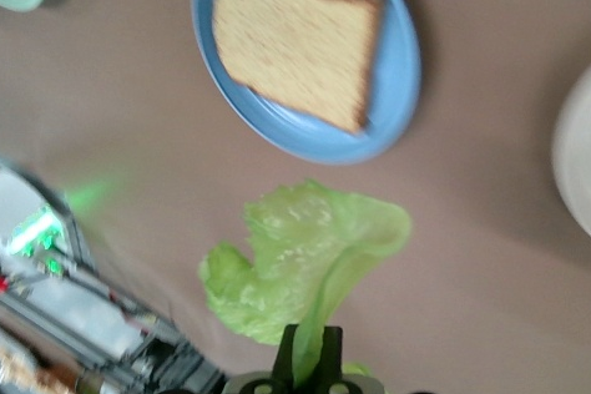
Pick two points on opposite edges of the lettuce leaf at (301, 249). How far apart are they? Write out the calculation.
Real size ≈ 6.0 cm
Endpoints: (228, 327), (355, 193)
Apparent size = sqrt((355 - 228)^2 + (327 - 193)^2) = 185 px
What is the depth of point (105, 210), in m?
0.784
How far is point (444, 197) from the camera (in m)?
0.429
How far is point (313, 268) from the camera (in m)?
0.135
